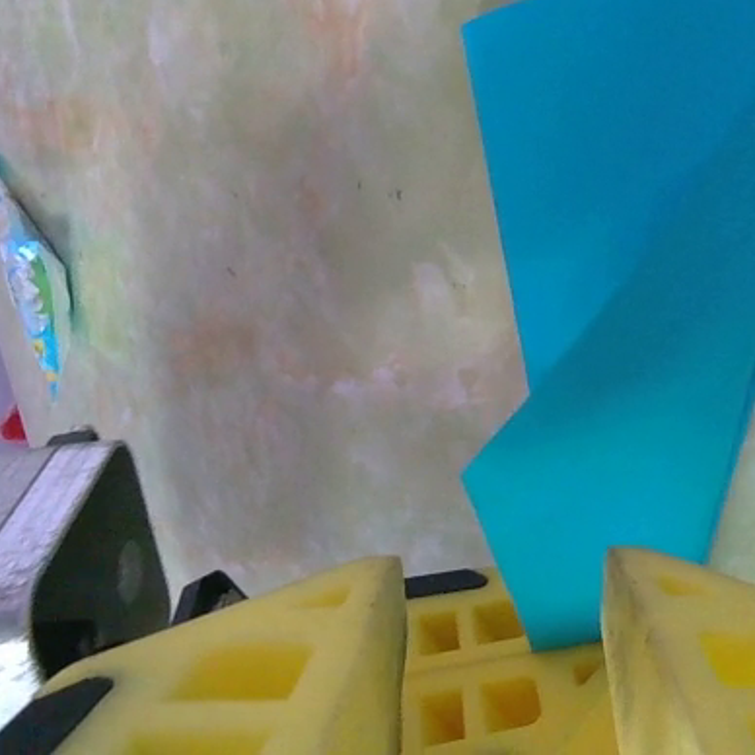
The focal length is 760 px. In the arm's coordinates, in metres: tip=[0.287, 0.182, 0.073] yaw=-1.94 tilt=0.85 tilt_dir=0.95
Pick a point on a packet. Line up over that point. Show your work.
Packet: at (32, 279)
Spot straight below the gripper: (741, 444)
Error right in the picture ~ -0.404 m
Error up in the picture ~ -0.028 m, after correcting for the viewing angle (in raw pixels, the point is above the landing spot)
Picture right, in the arm's axes = (cos(yaw), sin(yaw)) = (cos(-1.94), sin(-1.94)) = (-0.361, -0.933)
Picture up, in the arm's axes = (-sin(yaw), cos(yaw)) = (0.933, -0.361)
Move = error right * picture right + error up * picture up = -0.404 * (-0.361, -0.933) + (-0.028) * (0.933, -0.361) = (0.120, 0.387) m
Goal = tip + move = (0.287, 0.182) + (0.120, 0.387) = (0.407, 0.569) m
Length of the move = sqrt(0.120**2 + 0.387**2) = 0.405 m
Lined up to begin with (within 0.02 m)? 0.405 >= 0.02, so no
